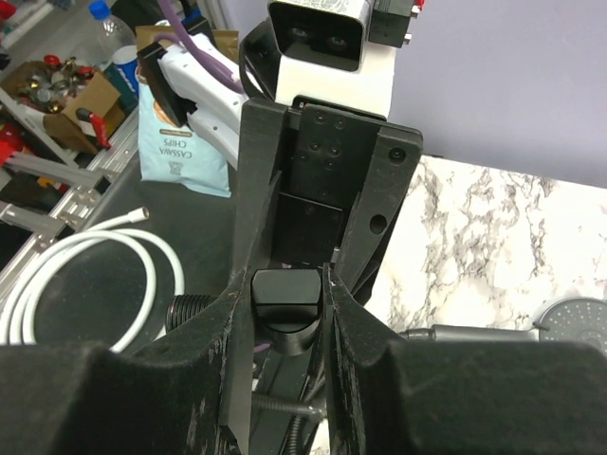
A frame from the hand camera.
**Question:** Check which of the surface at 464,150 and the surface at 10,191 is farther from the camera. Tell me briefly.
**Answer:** The surface at 10,191, I'd say.

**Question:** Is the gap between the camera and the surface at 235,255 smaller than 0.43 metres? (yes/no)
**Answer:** yes

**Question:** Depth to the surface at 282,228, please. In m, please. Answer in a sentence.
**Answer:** I'd say 0.222 metres.

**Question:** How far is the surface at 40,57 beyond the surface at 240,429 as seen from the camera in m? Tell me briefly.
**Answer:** 1.765 metres more distance.

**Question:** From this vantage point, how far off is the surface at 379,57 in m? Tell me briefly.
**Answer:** Approximately 0.173 metres.

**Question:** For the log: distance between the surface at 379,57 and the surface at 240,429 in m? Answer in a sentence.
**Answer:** That's roughly 0.162 metres.

